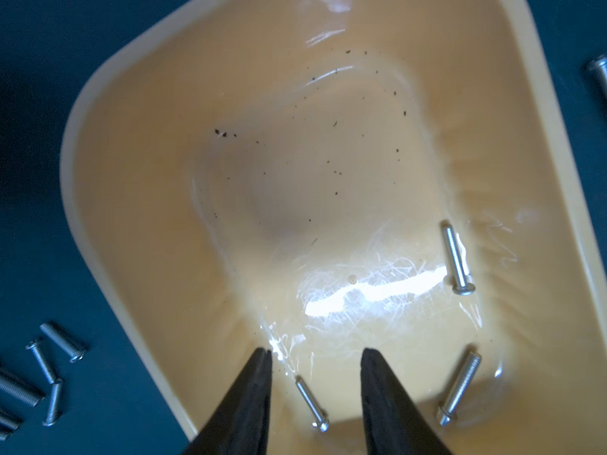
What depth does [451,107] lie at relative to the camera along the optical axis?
0.111 metres

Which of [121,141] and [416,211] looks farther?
[416,211]

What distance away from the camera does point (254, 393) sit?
7.5cm

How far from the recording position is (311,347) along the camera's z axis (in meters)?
0.168

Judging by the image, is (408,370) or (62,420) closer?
(408,370)

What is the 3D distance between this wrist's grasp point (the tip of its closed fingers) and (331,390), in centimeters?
9.5

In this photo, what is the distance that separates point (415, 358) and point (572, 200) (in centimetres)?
12.0

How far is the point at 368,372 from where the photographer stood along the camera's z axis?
8.5 centimetres

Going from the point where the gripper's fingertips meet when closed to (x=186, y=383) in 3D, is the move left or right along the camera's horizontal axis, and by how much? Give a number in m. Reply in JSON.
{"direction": "left", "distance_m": 0.059}

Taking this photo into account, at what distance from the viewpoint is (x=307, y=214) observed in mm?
150

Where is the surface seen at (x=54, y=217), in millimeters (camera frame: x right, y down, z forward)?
(-161, -6, 175)

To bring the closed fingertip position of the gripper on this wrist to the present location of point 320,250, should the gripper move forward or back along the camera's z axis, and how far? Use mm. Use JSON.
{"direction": "forward", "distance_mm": 58}

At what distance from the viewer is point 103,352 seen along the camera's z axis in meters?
0.193

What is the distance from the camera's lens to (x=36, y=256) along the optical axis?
0.183m

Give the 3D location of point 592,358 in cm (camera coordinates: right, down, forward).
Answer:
(11.9, 5.0, 9.9)

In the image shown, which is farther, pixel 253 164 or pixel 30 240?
pixel 30 240

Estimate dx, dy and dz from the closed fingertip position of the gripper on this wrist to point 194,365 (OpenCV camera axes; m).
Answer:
(-0.058, 0.015, 0.033)

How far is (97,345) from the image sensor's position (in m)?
0.193

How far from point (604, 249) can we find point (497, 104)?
0.122 m

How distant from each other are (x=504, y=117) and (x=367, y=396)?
0.105 meters

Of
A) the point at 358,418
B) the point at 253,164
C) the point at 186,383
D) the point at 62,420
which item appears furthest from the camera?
the point at 62,420

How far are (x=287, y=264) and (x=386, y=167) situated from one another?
0.079 metres

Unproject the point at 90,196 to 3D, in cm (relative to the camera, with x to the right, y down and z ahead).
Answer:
(-7.8, -1.1, 9.8)

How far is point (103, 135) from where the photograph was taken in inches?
3.77

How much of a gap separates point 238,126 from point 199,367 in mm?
121

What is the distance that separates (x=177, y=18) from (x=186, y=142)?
0.062 metres

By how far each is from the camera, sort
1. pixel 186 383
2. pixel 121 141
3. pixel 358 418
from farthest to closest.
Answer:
1. pixel 358 418
2. pixel 186 383
3. pixel 121 141
